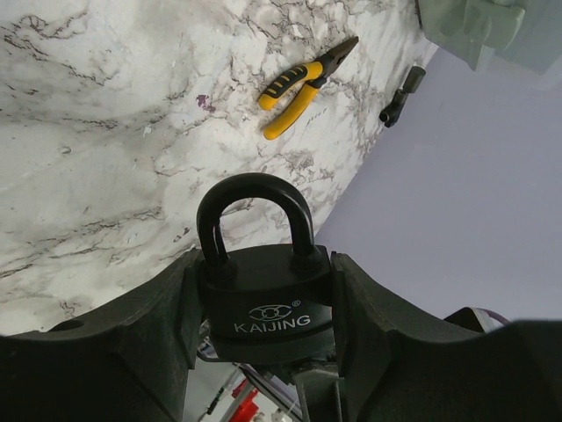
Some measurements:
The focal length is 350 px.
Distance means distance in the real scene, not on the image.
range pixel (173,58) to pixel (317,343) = 17.9 cm
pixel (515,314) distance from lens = 69.5 cm
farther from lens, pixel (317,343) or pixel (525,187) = pixel (525,187)
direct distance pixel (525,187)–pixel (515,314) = 25.8 cm
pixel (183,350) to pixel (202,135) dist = 19.5 cm
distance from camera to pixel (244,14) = 23.1 cm
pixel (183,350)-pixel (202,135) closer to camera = pixel (183,350)
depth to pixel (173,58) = 20.5 cm
